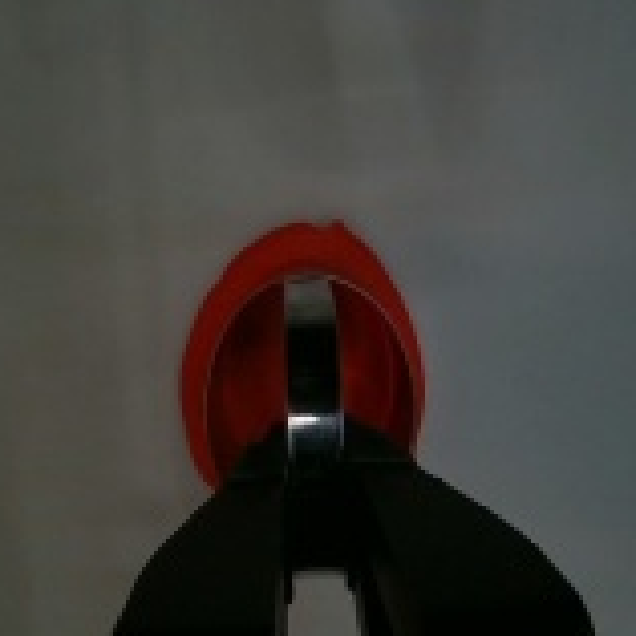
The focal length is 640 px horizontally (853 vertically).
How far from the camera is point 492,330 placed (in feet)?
0.723

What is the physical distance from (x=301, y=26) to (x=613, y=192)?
11.1 centimetres

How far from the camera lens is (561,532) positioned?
229 mm

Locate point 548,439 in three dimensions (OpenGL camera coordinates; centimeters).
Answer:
(8.1, -3.2, -22.5)

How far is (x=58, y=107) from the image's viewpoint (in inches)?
8.09

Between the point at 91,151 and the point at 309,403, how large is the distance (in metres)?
0.135

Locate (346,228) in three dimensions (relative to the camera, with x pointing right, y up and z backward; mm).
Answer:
(9, 22, -214)

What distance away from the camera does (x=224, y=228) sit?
0.695 ft

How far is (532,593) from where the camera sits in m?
0.077

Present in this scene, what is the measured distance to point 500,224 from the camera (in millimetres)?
217

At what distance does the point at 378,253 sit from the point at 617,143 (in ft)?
0.270

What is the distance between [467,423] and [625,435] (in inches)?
2.20

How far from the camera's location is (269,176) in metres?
0.211

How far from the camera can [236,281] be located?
208 mm

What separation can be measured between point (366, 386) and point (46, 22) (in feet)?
0.445

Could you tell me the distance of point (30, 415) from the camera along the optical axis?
21.4 cm

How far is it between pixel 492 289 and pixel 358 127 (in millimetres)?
61

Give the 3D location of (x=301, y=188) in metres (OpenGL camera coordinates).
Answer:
(-0.006, 0.032, -0.212)
